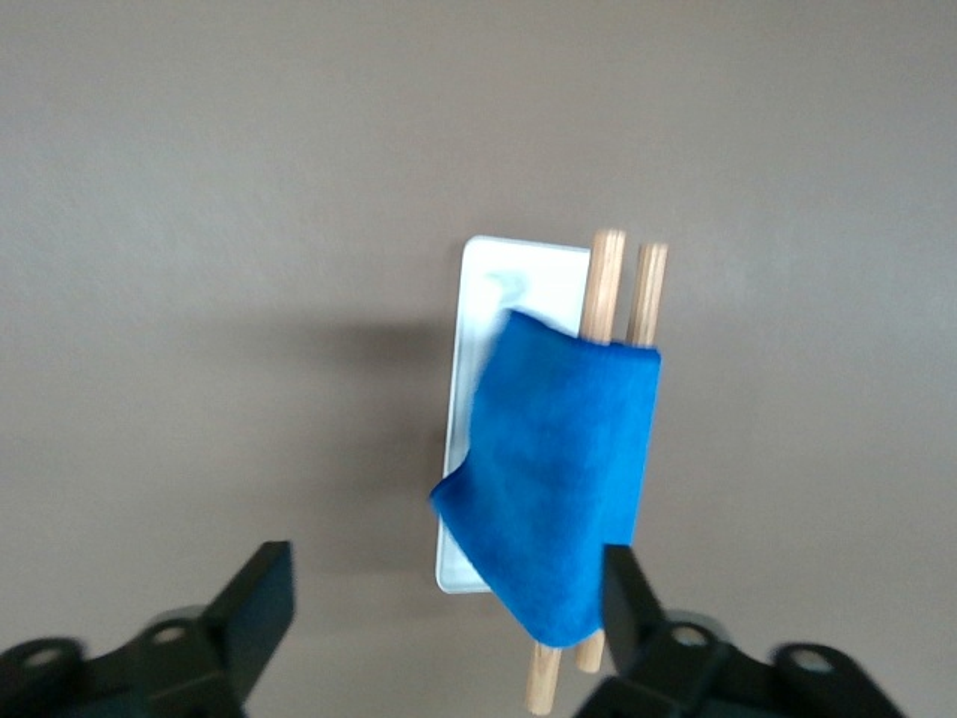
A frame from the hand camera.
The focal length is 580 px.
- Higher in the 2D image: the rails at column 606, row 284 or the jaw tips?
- The rails at column 606, row 284 is higher in the 2D image.
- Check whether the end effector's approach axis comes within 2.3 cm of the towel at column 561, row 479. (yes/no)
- No.
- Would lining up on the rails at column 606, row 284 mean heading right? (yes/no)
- Yes.
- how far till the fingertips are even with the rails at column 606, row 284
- Something like 11.0 cm.
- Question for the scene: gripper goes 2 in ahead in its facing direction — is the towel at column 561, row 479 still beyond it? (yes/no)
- Yes.
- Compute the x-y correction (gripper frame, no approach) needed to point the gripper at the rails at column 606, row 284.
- Move 6.6 cm to the right and 9.0 cm up.
